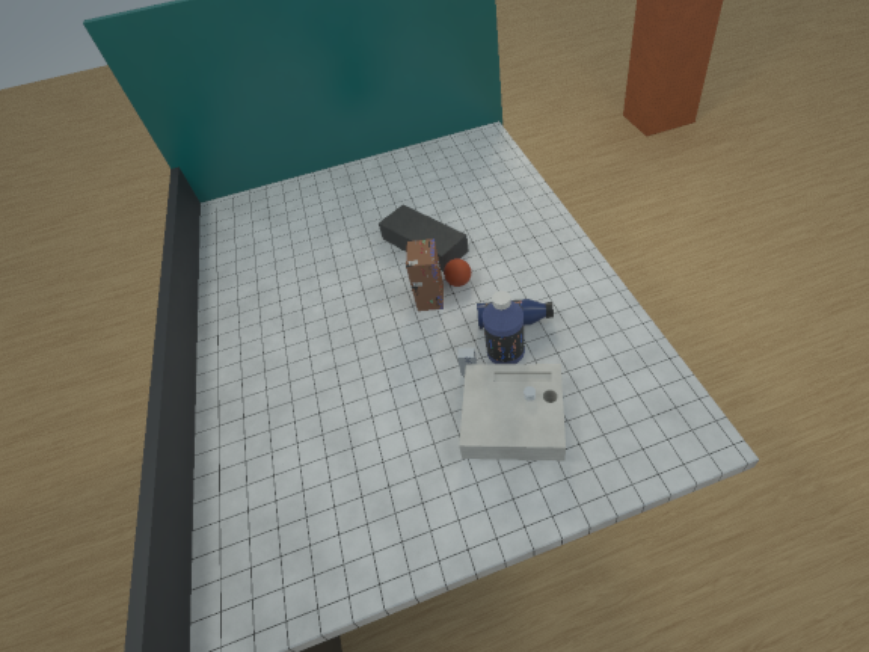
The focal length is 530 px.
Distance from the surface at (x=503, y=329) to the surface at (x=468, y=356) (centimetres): 8
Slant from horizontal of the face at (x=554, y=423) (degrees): 0
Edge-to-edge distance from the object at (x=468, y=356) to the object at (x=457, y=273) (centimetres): 18
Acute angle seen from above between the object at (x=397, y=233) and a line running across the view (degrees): 42
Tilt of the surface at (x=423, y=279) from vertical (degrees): 0
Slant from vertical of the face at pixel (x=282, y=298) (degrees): 90
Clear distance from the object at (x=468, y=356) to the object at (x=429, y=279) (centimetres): 14
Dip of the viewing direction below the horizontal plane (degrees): 50
